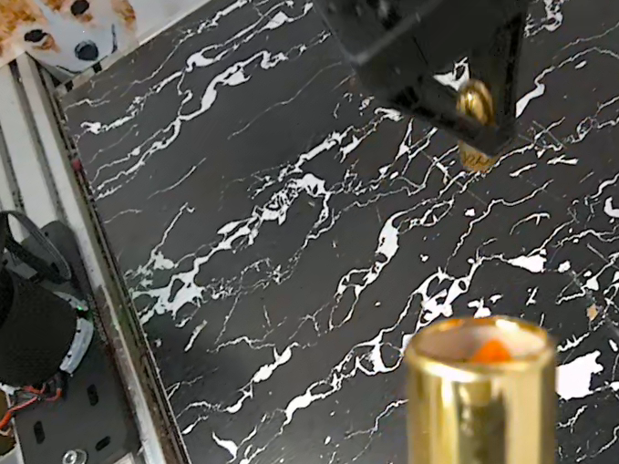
| the point at column 519, row 140 depth estimate | 41 centimetres |
| depth reading for the point at column 94, row 178 | 58 centimetres |
| the point at column 425, row 266 depth | 40 centimetres |
| the point at column 434, row 369 ↔ the point at column 328, row 439 distance | 33 centimetres |
| distance from camera to the point at column 434, row 369 | 6 centimetres |
